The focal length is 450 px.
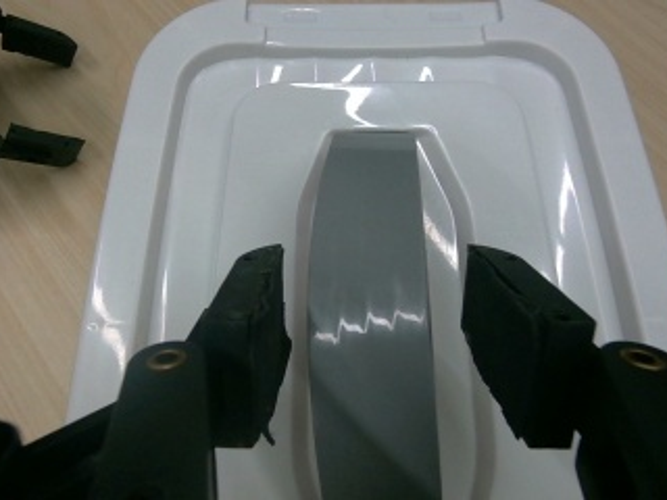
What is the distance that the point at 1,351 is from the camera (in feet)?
0.84

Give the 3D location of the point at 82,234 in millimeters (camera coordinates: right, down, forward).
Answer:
(-155, -10, 278)

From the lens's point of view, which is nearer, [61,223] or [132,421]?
[132,421]

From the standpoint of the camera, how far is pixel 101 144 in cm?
30.0

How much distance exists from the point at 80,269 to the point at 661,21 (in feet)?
1.44

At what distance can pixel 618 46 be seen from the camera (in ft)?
1.06

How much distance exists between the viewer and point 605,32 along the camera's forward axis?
1.080ft

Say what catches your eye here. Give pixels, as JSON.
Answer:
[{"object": "white lid", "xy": [207, 209]}]

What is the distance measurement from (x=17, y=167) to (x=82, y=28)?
11.9 centimetres

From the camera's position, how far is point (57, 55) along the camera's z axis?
308 millimetres

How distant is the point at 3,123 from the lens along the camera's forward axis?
306 millimetres

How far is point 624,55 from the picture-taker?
1.057 feet

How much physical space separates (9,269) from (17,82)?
14.1 centimetres

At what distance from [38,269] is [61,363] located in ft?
0.20

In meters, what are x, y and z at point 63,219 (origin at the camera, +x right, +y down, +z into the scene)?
(-0.168, -0.019, 0.282)

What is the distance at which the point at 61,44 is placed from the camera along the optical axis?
0.993 feet

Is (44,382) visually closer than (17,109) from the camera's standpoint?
Yes
